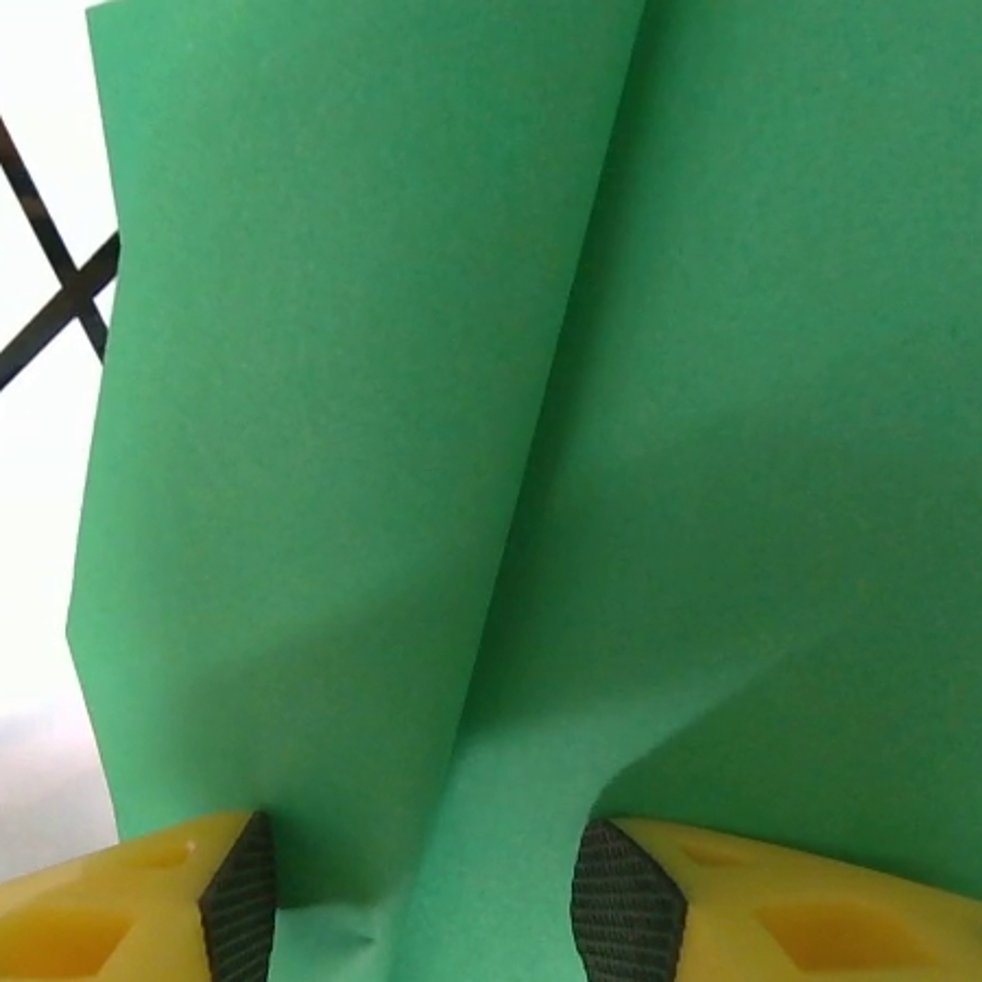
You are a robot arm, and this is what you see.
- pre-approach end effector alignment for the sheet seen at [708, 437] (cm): 2 to the right; 5 up
